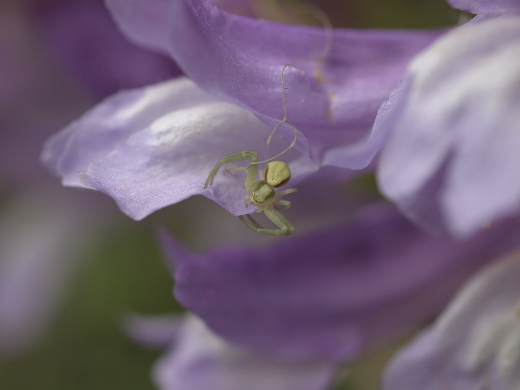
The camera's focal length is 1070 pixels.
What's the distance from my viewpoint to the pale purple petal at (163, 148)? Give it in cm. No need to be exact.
8 centimetres
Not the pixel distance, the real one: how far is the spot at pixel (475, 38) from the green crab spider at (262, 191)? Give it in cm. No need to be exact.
2 centimetres
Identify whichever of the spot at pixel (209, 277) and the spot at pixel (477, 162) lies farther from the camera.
the spot at pixel (209, 277)
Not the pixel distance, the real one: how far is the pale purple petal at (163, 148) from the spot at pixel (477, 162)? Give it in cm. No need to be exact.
3 centimetres
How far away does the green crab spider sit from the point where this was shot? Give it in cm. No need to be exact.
9 centimetres
